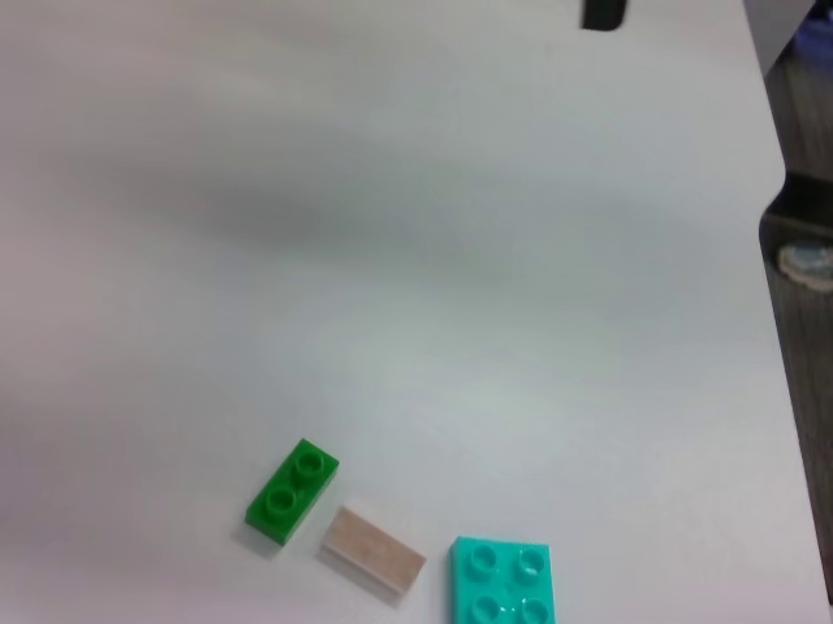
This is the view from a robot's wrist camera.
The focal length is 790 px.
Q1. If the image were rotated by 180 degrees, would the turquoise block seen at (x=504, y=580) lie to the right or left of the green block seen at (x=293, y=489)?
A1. left

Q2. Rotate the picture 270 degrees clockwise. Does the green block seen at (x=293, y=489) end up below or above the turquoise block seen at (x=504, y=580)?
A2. below

